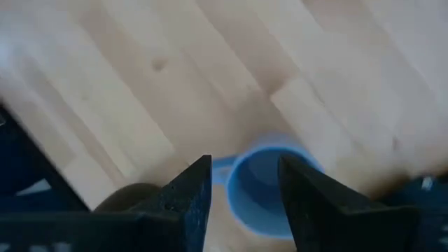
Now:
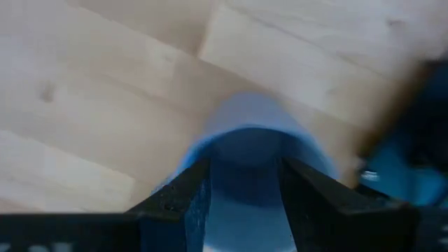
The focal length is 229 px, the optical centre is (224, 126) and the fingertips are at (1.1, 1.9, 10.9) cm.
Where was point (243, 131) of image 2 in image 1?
[268, 156]
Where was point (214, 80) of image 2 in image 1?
[271, 117]
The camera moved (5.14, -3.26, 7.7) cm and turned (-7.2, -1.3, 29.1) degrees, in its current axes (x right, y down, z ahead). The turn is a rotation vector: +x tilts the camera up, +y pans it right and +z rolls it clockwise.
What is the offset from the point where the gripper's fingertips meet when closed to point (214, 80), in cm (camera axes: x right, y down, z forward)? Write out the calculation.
Same point in image 1: (271, 117)
Lens distortion: small
With the camera's turn undone = (271, 117) rotated by (7.2, 1.3, -29.1) degrees = (259, 65)
Disparity in x = 259 - 214 = 45 px
Pixels from centre = 259 - 224 = 35 px
Depth = (focal length * move right - pixels from centre * move ahead) / disparity = (229 * 5.14 - 35 * 7.7) / 45 = (1177.06 - 269.5) / 45 = 907.56 / 45 = 20.2 cm
Right of the camera = (x - centre x) * depth / focal length = (214 - 224) * 20.2 / 229 = -0.9 cm
Down from the camera = (y - centre y) * depth / focal length = (80 - 126) * 20.2 / 229 = -4.1 cm
From the fingertips = (right, down, depth) - fingertips = (-0.9, -4.1, 20.2) - (1.1, 1.9, 10.9) = (-2.0, -6.0, 9.3) cm
Would closing now pinch that exact spot? no
